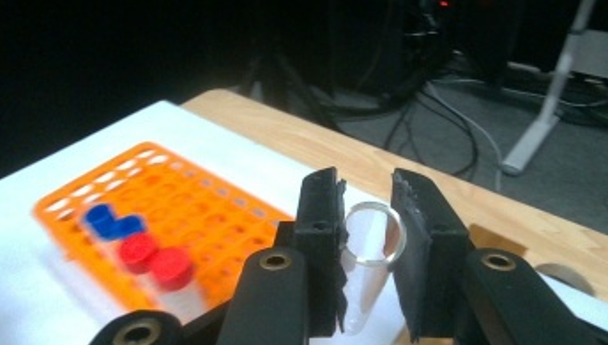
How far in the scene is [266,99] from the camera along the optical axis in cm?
167.7

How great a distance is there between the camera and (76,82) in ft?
3.477

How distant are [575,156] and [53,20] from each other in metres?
1.679

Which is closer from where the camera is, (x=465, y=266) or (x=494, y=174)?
(x=465, y=266)

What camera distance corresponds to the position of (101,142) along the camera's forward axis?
0.512 m

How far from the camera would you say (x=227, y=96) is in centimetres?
62.4

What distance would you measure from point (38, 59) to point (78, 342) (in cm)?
90.7

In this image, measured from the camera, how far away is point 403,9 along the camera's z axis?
54.78 inches

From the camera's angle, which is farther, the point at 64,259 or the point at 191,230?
the point at 64,259

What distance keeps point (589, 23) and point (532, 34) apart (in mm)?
451

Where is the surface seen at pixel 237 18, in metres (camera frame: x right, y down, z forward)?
(-0.255, -0.599, 1.524)

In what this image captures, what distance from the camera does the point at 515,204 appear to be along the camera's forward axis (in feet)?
1.269

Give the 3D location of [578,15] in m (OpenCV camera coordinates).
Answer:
(0.912, -0.523, 1.225)

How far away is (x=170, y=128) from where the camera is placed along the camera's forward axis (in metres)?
0.523

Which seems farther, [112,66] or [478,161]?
[478,161]

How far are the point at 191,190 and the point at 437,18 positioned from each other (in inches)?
70.76

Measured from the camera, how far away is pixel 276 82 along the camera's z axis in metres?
1.638
